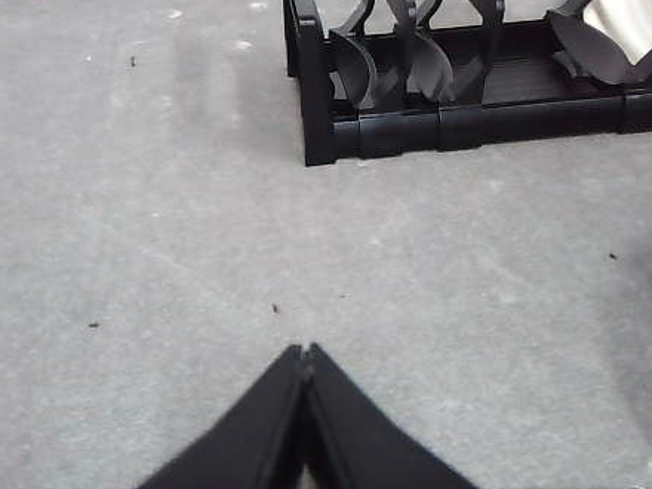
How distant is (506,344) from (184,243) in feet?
0.481

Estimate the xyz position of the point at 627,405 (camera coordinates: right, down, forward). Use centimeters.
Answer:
(10.4, 5.5, 23.8)

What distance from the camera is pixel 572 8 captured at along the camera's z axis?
0.429 meters

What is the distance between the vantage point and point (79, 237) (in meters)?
0.311

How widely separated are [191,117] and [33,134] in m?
0.091

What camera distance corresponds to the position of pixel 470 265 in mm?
293

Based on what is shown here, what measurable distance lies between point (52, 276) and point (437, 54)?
243mm

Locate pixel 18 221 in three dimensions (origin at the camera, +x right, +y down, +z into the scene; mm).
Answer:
(-148, -11, 321)

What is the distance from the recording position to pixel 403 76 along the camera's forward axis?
0.368 metres

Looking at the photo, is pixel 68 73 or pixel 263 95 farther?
pixel 68 73

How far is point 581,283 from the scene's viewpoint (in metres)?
0.284

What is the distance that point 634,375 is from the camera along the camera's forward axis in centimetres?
24.8

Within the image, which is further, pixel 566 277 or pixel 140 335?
pixel 566 277

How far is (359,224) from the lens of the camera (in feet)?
1.036

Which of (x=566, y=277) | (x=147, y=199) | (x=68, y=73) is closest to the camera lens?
(x=566, y=277)

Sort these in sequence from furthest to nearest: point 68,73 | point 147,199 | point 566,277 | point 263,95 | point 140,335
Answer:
point 68,73, point 263,95, point 147,199, point 566,277, point 140,335

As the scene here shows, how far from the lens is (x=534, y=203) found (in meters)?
0.325

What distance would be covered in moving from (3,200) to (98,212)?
0.052 meters

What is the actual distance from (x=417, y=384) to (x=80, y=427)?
0.392 feet

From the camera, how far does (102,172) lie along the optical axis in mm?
352

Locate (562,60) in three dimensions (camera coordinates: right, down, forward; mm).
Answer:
(144, -113, 414)

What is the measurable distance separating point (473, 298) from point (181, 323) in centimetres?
11.9

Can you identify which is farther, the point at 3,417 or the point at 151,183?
the point at 151,183
